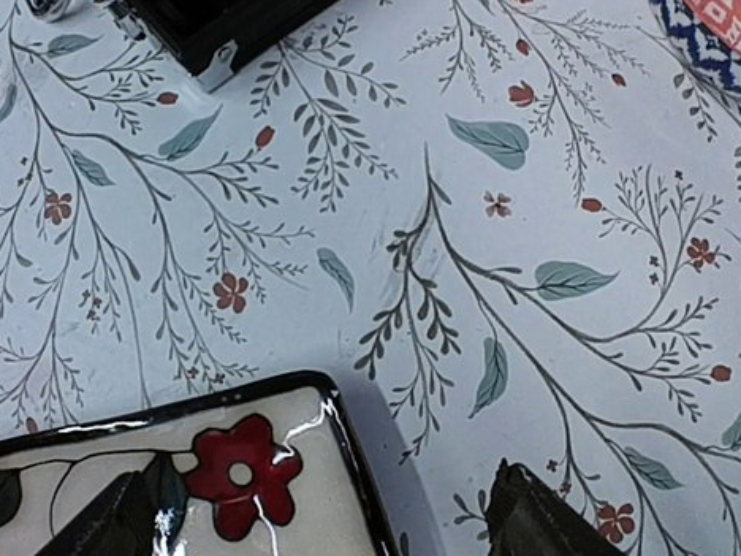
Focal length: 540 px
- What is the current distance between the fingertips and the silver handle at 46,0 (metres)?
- About 0.278 metres.
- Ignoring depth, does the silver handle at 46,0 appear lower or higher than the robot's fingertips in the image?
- Higher.
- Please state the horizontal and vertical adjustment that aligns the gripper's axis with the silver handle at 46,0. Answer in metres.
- 0.147 metres left / 0.090 metres up.
